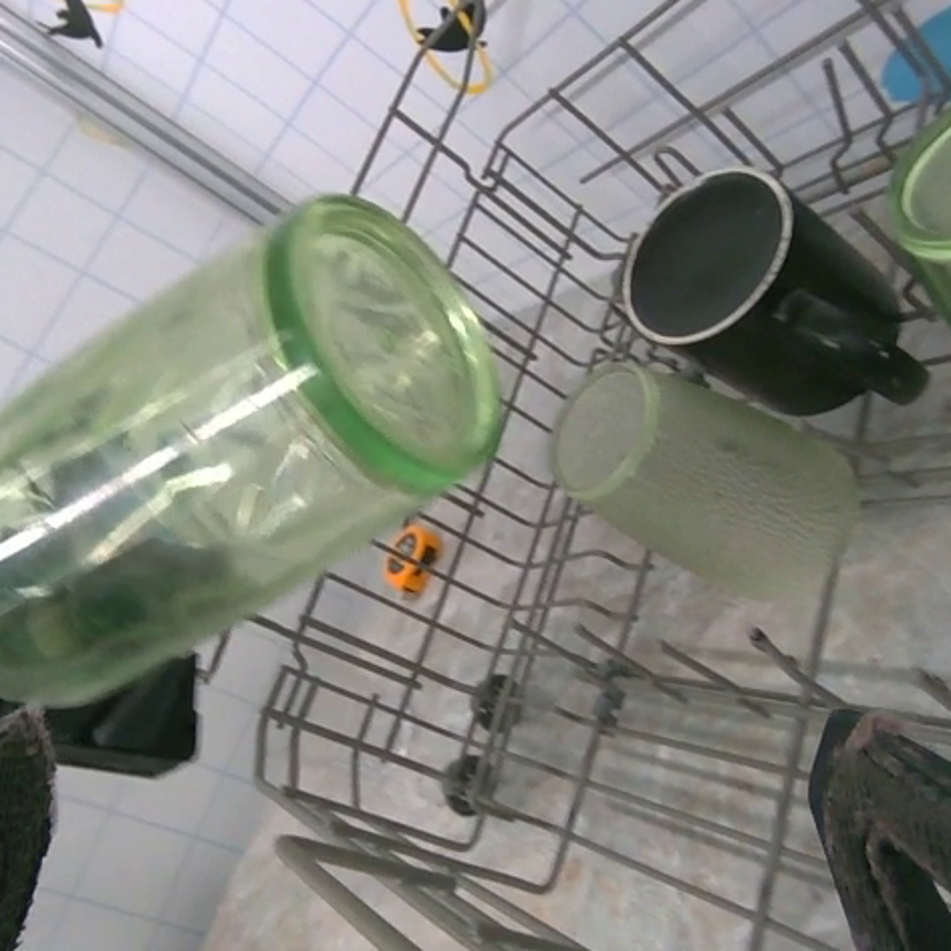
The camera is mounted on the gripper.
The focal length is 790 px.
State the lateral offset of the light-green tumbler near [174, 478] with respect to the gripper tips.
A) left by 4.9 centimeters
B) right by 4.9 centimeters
A
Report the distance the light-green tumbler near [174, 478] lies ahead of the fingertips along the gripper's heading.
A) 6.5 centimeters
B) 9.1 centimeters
A
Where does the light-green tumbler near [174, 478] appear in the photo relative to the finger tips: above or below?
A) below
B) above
B
